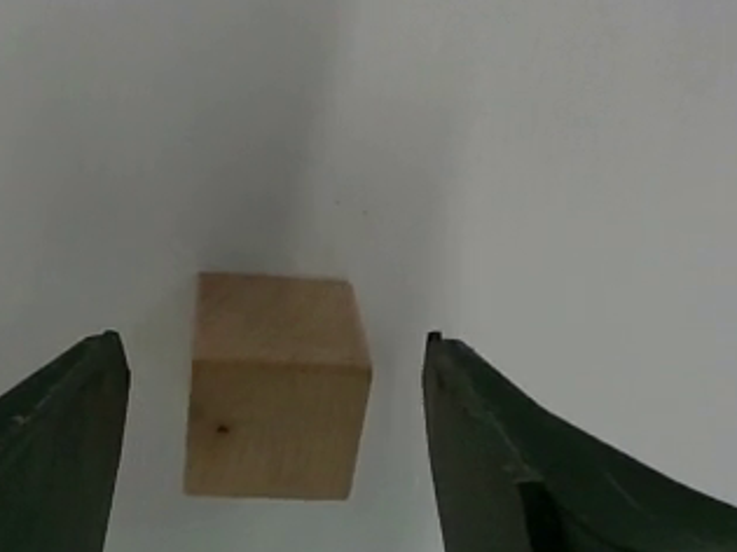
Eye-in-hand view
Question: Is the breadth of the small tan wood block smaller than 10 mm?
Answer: nope

